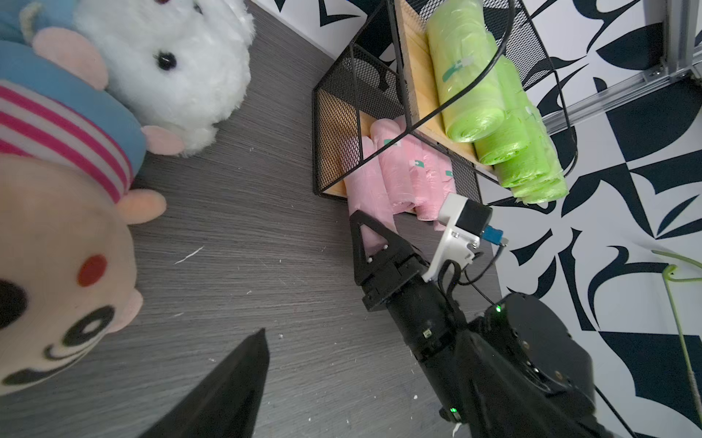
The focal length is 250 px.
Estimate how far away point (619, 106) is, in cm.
58.2
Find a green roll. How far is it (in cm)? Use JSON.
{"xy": [457, 34], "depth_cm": 23.9}
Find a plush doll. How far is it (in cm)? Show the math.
Location: (74, 140)
Endpoints: (91, 44), (91, 348)
Size in the image = 348 - 44 = 304 px
Actual size ≈ 16.7 cm
Depth = focal length · actual size / size in the image = 250 · 16.7 / 304 = 13.7 cm
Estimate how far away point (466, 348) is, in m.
0.096
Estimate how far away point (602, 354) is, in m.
0.528
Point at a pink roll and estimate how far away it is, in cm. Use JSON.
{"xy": [384, 128], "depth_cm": 37.3}
